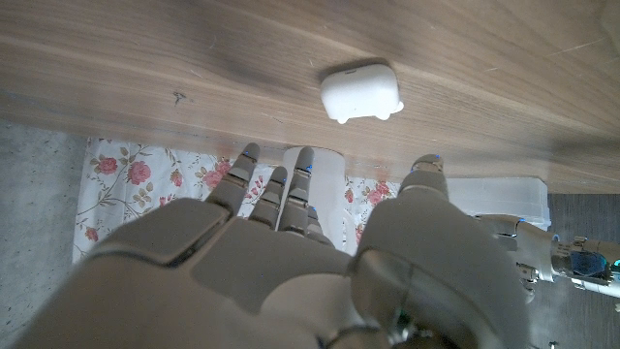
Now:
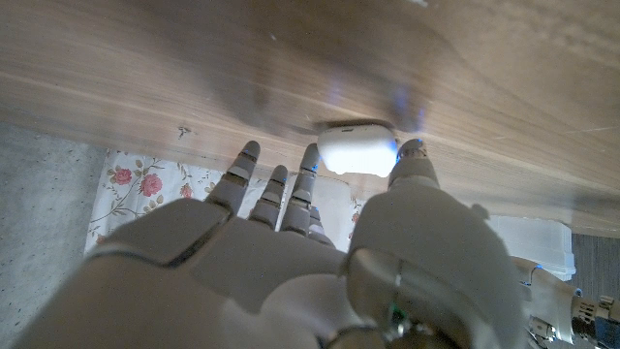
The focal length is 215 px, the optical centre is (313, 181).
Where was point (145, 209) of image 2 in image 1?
[135, 198]
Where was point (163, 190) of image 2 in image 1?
[152, 177]
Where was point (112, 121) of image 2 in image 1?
[100, 93]
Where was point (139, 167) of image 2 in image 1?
[125, 155]
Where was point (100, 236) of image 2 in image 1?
[89, 228]
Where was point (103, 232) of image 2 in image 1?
[91, 224]
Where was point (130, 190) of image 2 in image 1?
[117, 179]
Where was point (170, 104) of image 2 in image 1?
[169, 59]
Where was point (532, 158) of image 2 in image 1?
[518, 94]
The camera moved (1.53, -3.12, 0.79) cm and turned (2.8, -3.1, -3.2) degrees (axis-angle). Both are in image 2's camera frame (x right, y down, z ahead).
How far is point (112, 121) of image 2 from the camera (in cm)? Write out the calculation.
Match in image 1: (100, 93)
Lens distortion: small, but non-square pixels can throw off triangulation
Depth by eye ~ 28.6 cm
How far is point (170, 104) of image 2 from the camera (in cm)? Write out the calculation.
Match in image 1: (169, 59)
Lens distortion: small, but non-square pixels can throw off triangulation
Depth by eye ~ 18.2 cm
